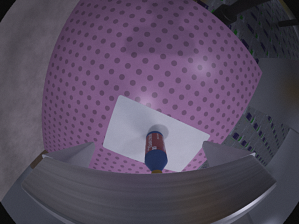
**Question:** Gripper-to-bottle seen at 155,152 alignment offset, please. (in cm) Answer in JSON. Positive means right and up.
**Answer:** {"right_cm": 2.0, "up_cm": -13.7}

**Question:** Forward gap along the tool axis between gripper tips and the bottle seen at 155,152? (in cm) Answer in JSON.
**Answer:** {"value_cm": 15.6}

